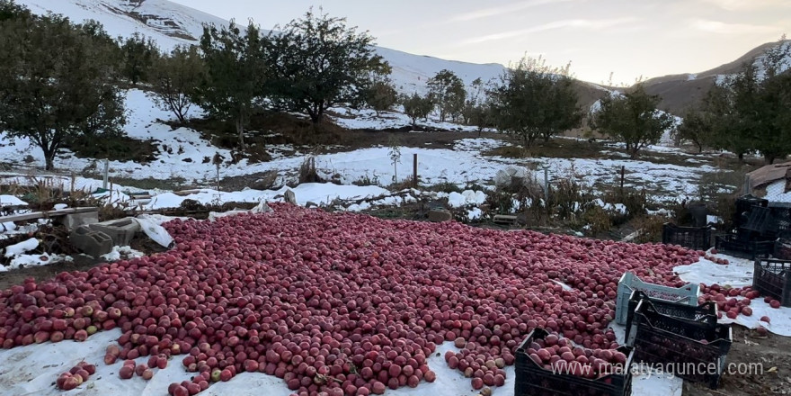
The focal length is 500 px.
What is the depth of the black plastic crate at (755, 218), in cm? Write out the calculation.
Endpoints: (741, 225), (769, 225)
Real size ≈ 29.8 cm
Size in pixels = 769 - 741 = 28 px
Depth = focal length × real size / size in pixels = 500 × 29.8 / 28 = 532.1 cm
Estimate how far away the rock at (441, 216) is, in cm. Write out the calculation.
Endpoints: (427, 216), (452, 216)
Real size ≈ 35.9 cm
Size in pixels = 452 - 427 = 25 px
Depth = focal length × real size / size in pixels = 500 × 35.9 / 25 = 718.0 cm
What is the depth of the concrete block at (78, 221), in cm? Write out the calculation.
Endpoints: (63, 224), (98, 213)
Real size ≈ 38.5 cm
Size in pixels = √((98 - 63)² + (224 - 213)²) = 37 px
Depth = focal length × real size / size in pixels = 500 × 38.5 / 37 = 520.3 cm
